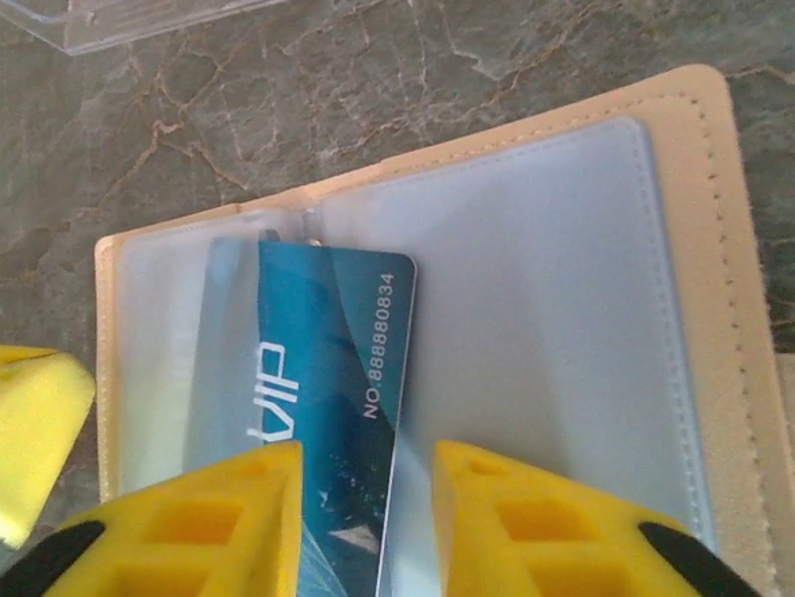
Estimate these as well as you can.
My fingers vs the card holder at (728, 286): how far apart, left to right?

0.051 meters right.

